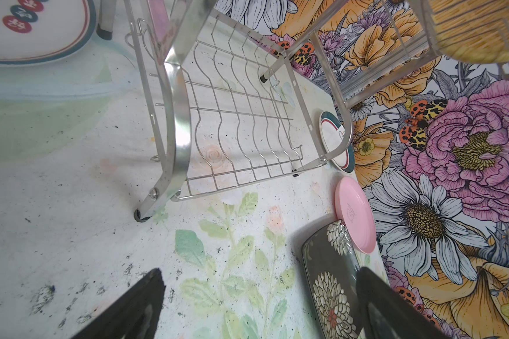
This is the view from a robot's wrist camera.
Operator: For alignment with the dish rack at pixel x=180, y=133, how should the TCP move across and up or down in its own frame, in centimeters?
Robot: Left by 5.1 cm and up by 5.1 cm
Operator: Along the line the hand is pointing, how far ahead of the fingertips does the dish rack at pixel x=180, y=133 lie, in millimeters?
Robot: 58 mm
